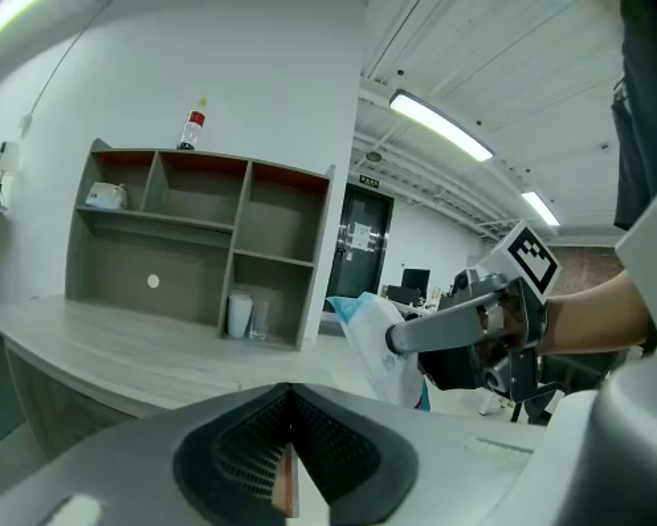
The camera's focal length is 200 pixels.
**The spot at pixel (228, 211): more than 40 inches from the lens or not? (Y/N)**
N.

**How far away does the spot at pixel (404, 346) sit from the point where this was shot in inches?**
The depth of the spot at pixel (404, 346) is 6.2 inches.

**How far into the scene is the spot at pixel (416, 416), counting from the camera in inches?**
In this image, the depth of the spot at pixel (416, 416) is roughly 2.4 inches.

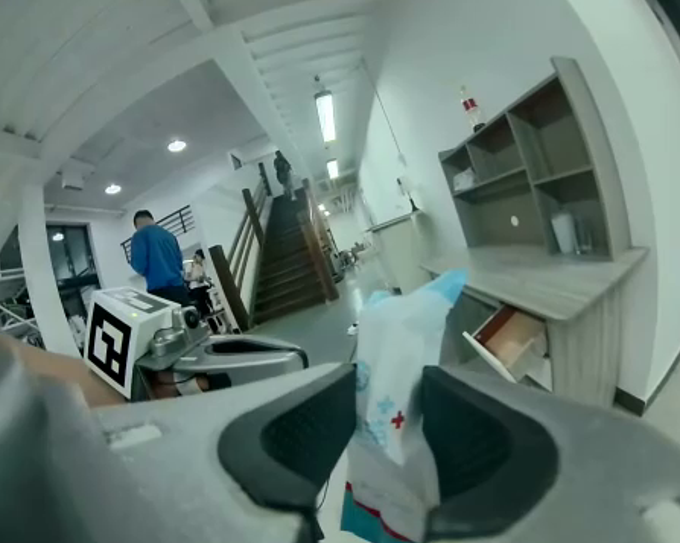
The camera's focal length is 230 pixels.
**The spot at pixel (435, 242): more than 40 inches from the lens or not? (Y/N)**
Y.

**How far away does the spot at pixel (309, 105) sit from the point where this was shot in inches?**
The depth of the spot at pixel (309, 105) is 105.5 inches.

**How far into the scene is the spot at pixel (455, 75), counting from the camera in inches?**
In this image, the depth of the spot at pixel (455, 75) is roughly 32.9 inches.

